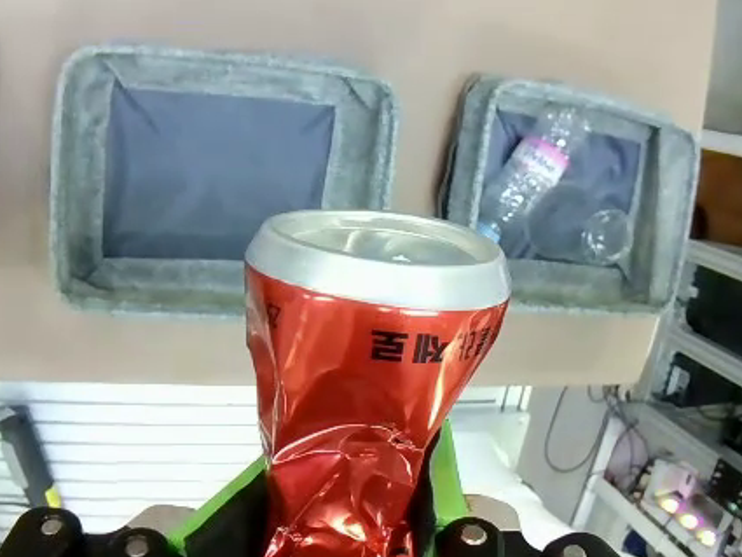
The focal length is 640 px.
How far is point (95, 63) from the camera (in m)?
0.489
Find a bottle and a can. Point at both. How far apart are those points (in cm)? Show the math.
Bottle: pixel (540, 161), depth ~ 59.5 cm
Can: pixel (376, 309), depth ~ 11.0 cm
Gap in the image plane ~ 25.0 cm
Depth gap = 59.5 - 11.0 = 48.5 cm
Total distance = sqrt(gap in the image plane**2 + depth gap**2) = sqrt(25.0**2 + 48.5**2) = 54.6 cm
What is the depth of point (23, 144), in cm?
52.2
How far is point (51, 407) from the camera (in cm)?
76.4
